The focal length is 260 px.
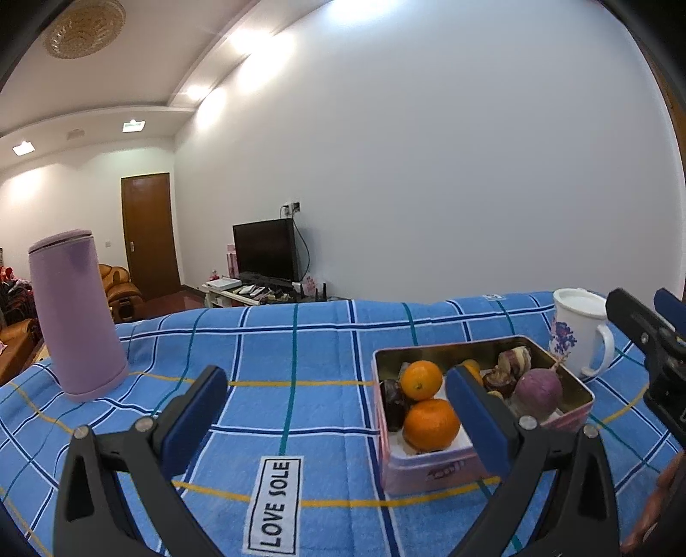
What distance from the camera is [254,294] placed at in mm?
1885

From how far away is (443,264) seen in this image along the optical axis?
124.1 centimetres

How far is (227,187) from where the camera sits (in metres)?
2.387

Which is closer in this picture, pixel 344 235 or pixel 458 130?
pixel 458 130

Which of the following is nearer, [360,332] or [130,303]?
[360,332]

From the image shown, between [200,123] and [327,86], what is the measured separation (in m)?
2.335

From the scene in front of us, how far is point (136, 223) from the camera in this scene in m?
3.216

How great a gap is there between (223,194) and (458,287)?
95.87 inches

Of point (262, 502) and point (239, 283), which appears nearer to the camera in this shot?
point (262, 502)

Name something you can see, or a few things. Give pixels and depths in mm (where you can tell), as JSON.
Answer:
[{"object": "dark television", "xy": [266, 248], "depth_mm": 1911}, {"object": "blue plaid cloth", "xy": [299, 351], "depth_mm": 327}, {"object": "lilac flask", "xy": [74, 313]}]

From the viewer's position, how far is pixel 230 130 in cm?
217.2

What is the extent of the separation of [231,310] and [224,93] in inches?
122.80

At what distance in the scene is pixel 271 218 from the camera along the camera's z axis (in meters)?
2.028

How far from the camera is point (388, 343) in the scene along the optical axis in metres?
0.328

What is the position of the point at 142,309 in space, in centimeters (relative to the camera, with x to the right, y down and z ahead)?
(-252.6, 21.4, 276.4)

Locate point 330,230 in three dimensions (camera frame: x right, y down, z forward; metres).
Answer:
(-0.031, -0.404, 1.662)

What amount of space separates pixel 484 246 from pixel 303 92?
1612mm

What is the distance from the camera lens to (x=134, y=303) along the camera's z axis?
2.524m
